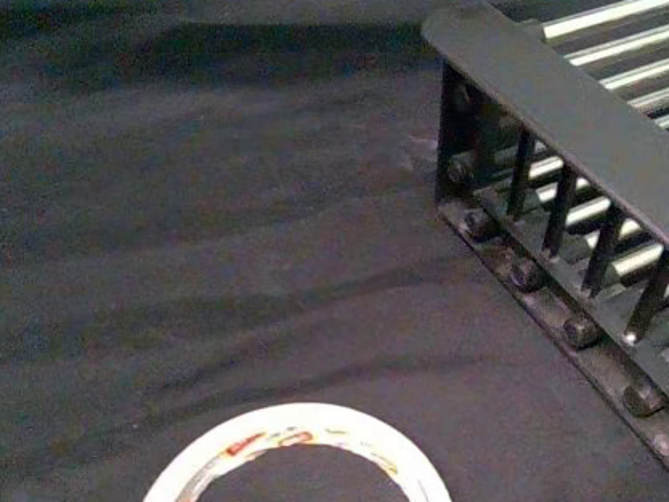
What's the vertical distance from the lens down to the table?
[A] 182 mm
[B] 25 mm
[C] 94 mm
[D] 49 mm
A

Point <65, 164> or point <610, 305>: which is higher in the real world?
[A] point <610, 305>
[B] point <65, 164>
A

